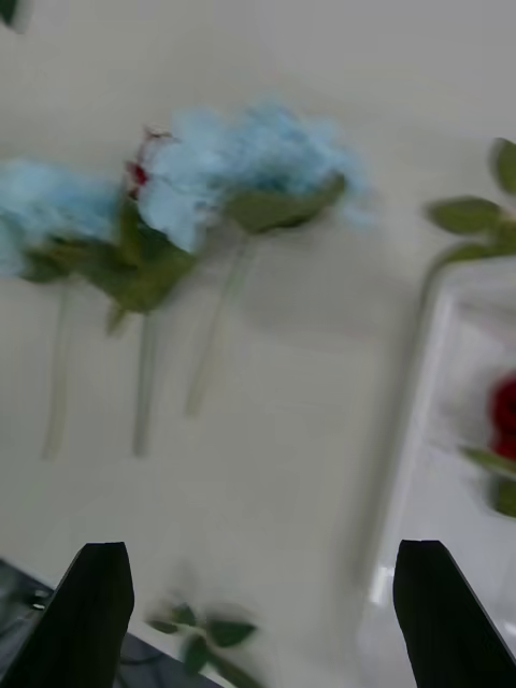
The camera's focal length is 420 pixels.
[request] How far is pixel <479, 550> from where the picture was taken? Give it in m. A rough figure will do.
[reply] 0.37
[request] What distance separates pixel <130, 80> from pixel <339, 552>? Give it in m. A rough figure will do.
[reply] 0.50
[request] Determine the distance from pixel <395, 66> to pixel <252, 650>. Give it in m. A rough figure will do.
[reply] 0.58
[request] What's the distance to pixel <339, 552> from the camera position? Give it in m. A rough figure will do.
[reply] 0.41
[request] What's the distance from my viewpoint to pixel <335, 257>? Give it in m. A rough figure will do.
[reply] 0.38
